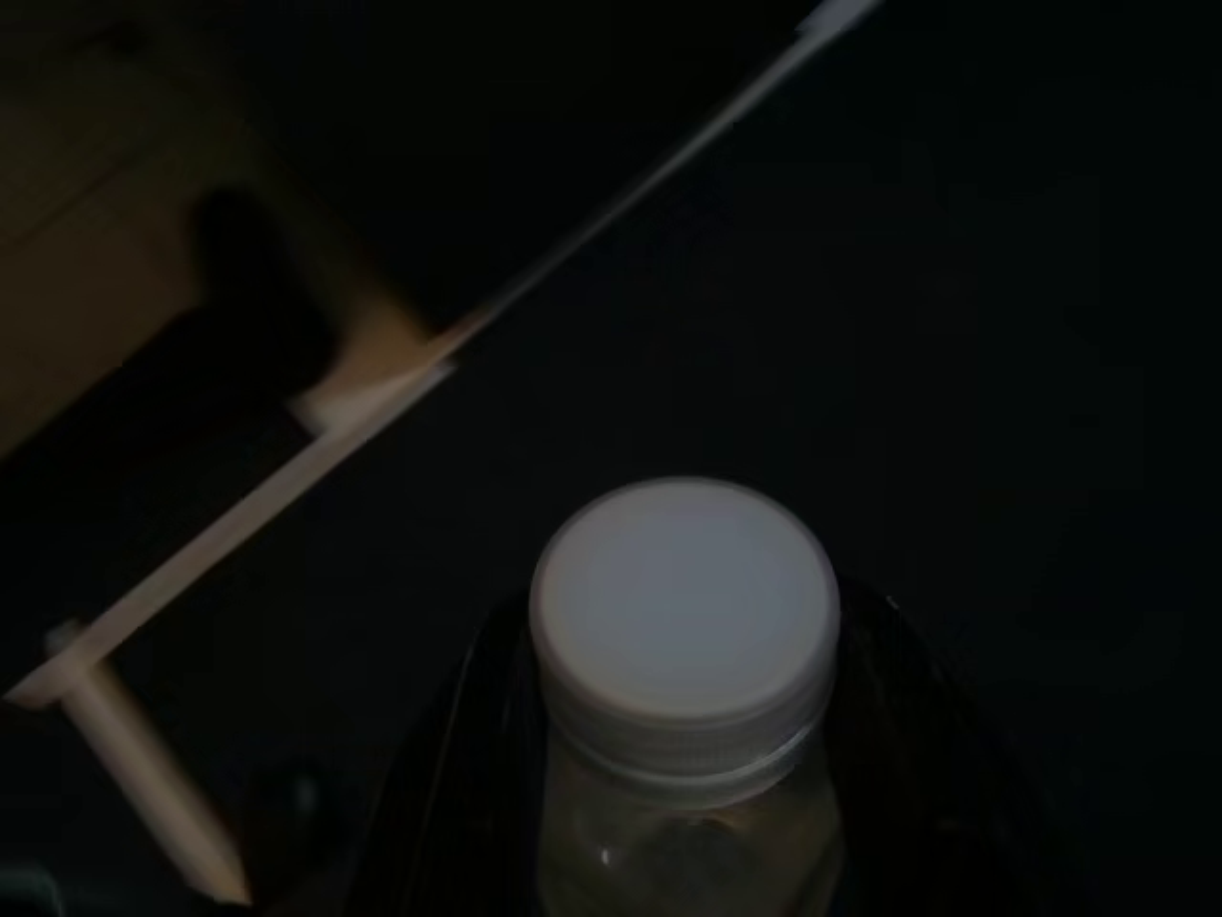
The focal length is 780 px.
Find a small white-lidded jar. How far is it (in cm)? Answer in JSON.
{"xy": [684, 602], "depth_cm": 8.3}
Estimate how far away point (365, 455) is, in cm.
64.6
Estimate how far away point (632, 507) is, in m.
0.09
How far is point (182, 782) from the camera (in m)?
0.61
